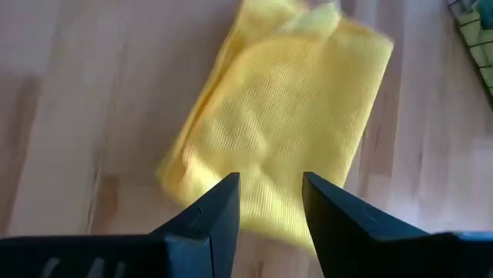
Question: For this frame, decide whether the end effector is aligned with the towel at <285, 116> to within 0.8 cm.
Answer: no

Question: how far in front of the tool tip is the towel at <285, 116>, along the approach
No need to be exact.
Answer: 10 cm

